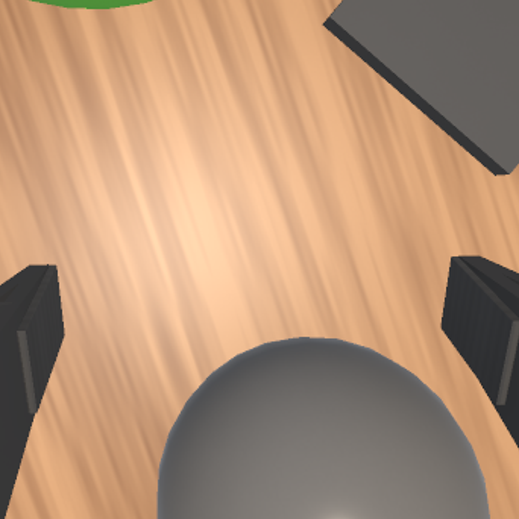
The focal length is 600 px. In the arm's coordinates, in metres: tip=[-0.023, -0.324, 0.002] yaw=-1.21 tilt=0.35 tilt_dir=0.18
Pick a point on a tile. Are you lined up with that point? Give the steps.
Tile: pixel (492, 8)
Going straight down, the gripper lands at: (221, 267)
Gap right in the image: about 0.069 m
Gap up in the image: about 0.065 m
Image right, in the arm's axes = (cos(yaw), sin(yaw)) = (cos(-1.21), sin(-1.21)) = (0.353, -0.936)
Image up, in the arm's axes = (-sin(yaw), cos(yaw)) = (0.936, 0.353)
Move = gap right * image right + gap up * image up = 0.069 * (0.353, -0.936) + 0.065 * (0.936, 0.353) = (0.085, -0.042) m
Target = tip + move = (-0.023, -0.324) + (0.085, -0.042) = (0.062, -0.366) m
Length of the move = sqrt(0.085^2 + (-0.042)^2) = 0.095 m
Lined up (within 0.02 m)? 0.095 >= 0.02, so no
